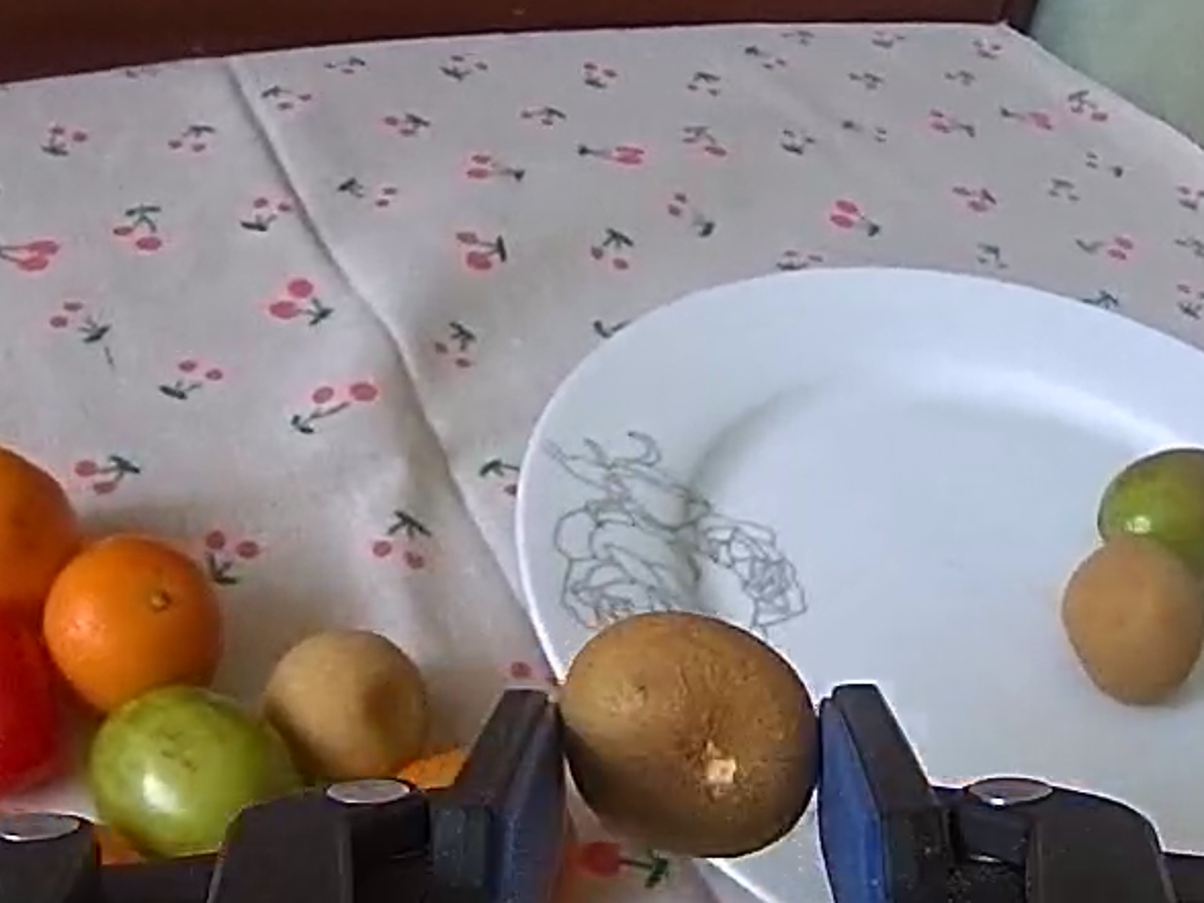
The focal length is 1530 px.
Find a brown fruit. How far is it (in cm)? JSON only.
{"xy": [682, 711], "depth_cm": 14.3}
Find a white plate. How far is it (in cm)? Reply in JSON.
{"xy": [865, 471], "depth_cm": 31.6}
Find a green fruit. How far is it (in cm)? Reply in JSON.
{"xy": [1184, 498], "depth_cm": 29.2}
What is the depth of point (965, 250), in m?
0.41
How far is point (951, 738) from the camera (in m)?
0.26
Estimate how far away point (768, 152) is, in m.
0.42
